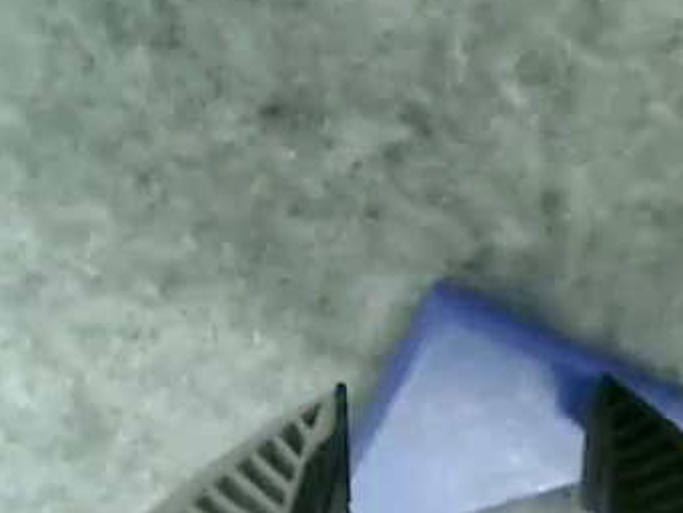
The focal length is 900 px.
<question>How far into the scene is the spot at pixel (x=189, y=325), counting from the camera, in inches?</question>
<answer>5.2 inches</answer>
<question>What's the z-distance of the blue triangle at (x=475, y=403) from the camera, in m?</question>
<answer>0.122 metres</answer>
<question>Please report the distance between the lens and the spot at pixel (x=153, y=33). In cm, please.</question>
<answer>11.7 centimetres</answer>
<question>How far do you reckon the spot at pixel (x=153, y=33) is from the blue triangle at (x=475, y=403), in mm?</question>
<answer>64 millimetres</answer>
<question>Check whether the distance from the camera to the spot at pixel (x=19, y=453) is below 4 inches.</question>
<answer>no</answer>
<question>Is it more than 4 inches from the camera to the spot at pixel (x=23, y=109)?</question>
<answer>yes</answer>
